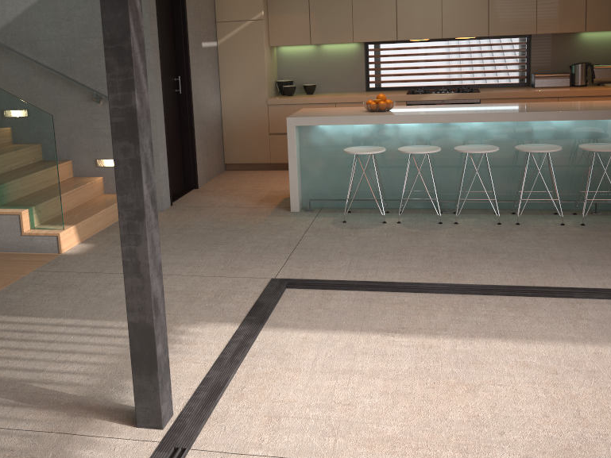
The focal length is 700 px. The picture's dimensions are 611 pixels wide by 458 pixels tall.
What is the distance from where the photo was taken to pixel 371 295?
4.57 metres

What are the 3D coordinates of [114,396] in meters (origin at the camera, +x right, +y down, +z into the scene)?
(-0.90, 0.78, 3.38)

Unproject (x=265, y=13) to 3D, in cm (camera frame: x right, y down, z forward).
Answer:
(-48, -262, 833)

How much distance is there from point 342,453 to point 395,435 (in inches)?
10.1

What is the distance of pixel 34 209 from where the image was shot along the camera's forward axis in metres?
5.68

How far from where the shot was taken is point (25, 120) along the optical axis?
216 inches

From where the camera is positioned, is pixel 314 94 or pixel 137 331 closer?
pixel 137 331

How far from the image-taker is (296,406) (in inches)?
130

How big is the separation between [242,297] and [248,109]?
445cm

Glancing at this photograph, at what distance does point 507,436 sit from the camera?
3007 millimetres

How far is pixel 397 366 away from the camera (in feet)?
11.9

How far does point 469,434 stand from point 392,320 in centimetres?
121

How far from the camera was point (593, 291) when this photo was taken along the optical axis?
444cm

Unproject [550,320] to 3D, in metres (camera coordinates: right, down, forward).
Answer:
(1.38, 0.51, 4.11)

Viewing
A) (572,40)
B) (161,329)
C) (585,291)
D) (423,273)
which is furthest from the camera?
(572,40)

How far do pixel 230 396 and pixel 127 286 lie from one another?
81 cm

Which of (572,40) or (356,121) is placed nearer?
(356,121)

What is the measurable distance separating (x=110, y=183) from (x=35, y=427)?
410 centimetres

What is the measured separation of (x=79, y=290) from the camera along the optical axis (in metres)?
4.80

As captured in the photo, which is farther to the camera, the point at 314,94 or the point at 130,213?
the point at 314,94

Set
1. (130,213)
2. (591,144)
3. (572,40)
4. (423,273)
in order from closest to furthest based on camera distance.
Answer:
(130,213)
(423,273)
(591,144)
(572,40)

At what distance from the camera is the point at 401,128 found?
21.1 ft

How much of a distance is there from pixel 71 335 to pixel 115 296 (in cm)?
61
